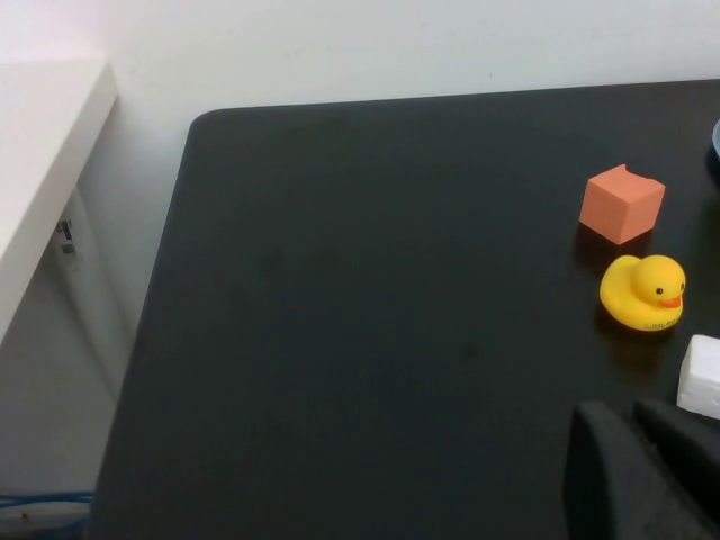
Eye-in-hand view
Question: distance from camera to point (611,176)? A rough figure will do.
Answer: 509 mm

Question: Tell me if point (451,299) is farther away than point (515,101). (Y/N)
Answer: N

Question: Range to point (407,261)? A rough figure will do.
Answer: 489 mm

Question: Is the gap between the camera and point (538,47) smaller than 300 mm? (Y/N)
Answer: N

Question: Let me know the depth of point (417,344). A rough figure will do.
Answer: 424 mm

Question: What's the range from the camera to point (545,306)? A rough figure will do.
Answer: 448 mm

